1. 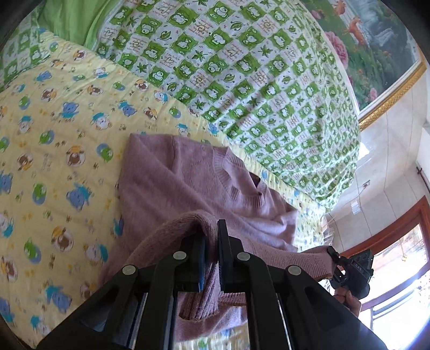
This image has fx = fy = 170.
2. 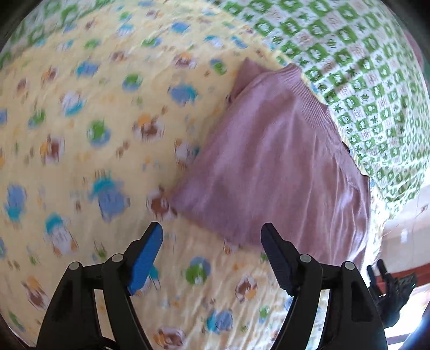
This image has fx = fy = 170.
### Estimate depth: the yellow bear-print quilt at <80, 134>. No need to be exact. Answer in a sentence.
I'd say 119 mm.

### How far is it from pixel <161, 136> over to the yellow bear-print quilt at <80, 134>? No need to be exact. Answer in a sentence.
They're about 88 mm apart.

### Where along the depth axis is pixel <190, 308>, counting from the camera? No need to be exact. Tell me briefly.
Somewhere near 124 mm.

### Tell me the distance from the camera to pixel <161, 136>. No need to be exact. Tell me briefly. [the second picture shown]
Somewhere near 160 mm.

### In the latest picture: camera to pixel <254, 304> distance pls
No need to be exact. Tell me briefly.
Somewhere near 155 mm.

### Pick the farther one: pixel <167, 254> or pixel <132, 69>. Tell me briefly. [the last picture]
Pixel <132, 69>, I'd say.

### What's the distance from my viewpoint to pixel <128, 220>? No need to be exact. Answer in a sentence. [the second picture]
It's 125 mm away.

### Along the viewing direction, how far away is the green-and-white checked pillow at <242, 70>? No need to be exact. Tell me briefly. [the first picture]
Roughly 292 mm from the viewpoint.

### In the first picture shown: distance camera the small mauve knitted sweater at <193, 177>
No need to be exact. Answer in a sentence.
The depth is 296 mm.

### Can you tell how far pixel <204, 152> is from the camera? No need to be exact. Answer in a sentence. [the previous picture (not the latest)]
Its depth is about 327 mm.

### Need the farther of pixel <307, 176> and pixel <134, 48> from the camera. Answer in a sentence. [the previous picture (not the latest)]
The more distant is pixel <307, 176>.

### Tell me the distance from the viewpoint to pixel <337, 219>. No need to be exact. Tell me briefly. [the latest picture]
Roughly 232 mm.

